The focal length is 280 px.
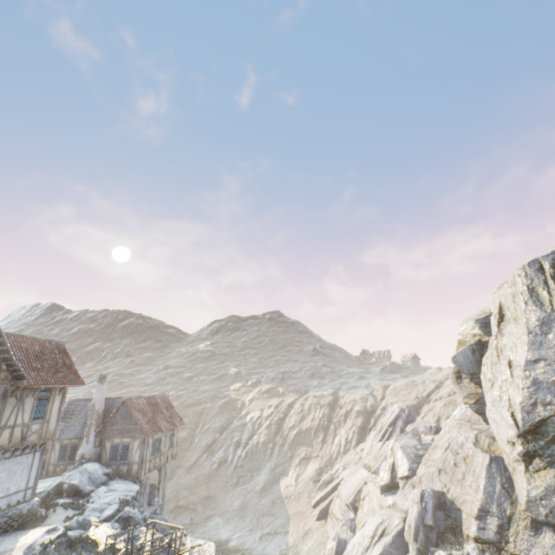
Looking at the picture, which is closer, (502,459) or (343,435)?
(502,459)

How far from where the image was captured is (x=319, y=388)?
231 feet

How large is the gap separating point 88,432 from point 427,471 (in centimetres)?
2899

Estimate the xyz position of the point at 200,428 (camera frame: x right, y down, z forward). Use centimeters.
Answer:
(-1501, 2960, 5428)

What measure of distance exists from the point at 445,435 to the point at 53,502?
31165mm

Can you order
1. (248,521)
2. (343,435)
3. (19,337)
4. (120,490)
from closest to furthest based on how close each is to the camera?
1. (19,337)
2. (120,490)
3. (248,521)
4. (343,435)

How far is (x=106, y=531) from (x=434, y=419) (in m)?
42.3

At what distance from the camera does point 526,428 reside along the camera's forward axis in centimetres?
1538

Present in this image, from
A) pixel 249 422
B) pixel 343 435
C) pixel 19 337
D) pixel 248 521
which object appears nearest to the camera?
pixel 19 337

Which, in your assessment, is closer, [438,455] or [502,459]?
[502,459]

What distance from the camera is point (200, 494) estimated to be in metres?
38.7

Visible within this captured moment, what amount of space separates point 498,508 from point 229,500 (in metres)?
32.4

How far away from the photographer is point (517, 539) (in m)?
16.0

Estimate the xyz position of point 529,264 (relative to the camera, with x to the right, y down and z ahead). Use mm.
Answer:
(15986, -798, 17609)

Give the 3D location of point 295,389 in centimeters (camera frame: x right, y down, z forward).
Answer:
(449, 2838, 7012)

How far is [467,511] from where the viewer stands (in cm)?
1873

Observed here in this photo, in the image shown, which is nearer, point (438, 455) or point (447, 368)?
point (438, 455)

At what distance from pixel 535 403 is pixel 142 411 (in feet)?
93.7

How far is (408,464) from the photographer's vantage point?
2594cm

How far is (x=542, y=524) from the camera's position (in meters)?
15.4

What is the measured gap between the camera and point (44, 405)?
53.6 feet

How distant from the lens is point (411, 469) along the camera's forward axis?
83.5ft

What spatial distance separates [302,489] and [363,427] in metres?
15.2
